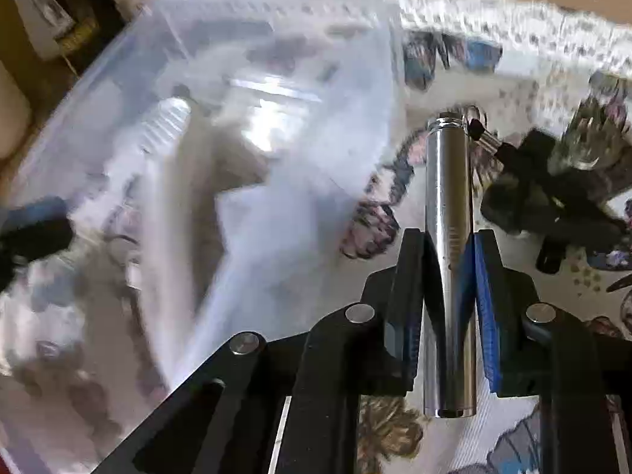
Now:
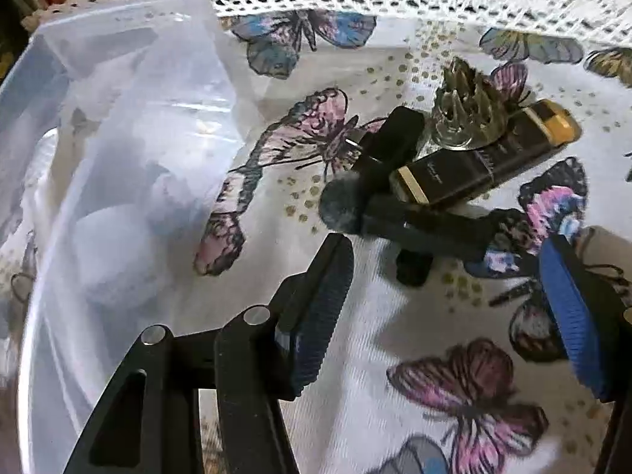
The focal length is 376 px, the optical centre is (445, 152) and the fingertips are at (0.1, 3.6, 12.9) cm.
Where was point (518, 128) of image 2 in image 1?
[628, 155]
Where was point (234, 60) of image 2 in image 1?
[400, 69]
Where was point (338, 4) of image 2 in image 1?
[467, 31]
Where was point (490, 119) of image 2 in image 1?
[612, 145]
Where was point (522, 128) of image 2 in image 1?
[630, 156]
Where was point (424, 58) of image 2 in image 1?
[548, 89]
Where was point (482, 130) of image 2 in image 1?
[606, 153]
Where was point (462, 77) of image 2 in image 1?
[596, 110]
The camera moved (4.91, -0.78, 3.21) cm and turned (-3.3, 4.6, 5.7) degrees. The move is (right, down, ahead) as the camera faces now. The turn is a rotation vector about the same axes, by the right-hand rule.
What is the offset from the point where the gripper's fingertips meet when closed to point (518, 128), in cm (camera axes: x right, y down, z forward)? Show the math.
Same point in image 1: (628, 155)
Lens distortion: too large to triangulate
Depth by eye ≈ 15.2 cm
Right of the camera = (x - centre x) × depth / focal length = (518 - 445) × 15.2 / 376 = 3.0 cm
Down from the camera = (y - centre y) × depth / focal length = (128 - 152) × 15.2 / 376 = -1.0 cm
Offset = (right, down, depth) - fingertips = (3.0, -1.0, 15.2) - (0.1, 3.6, 12.9) = (2.9, -4.6, 2.3) cm
Between the fingers? no
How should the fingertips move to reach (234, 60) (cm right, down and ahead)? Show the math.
Same point in image 1: (400, 69)
Lens distortion: too large to triangulate
Depth by eye ≈ 13.7 cm
Right of the camera ≈ -8.9 cm
Down from the camera ≈ -3.8 cm
Offset = (right, down, depth) - fingertips = (-8.9, -3.8, 13.7) - (0.1, 3.6, 12.9) = (-9.0, -7.4, 0.8) cm
Between the fingers? no
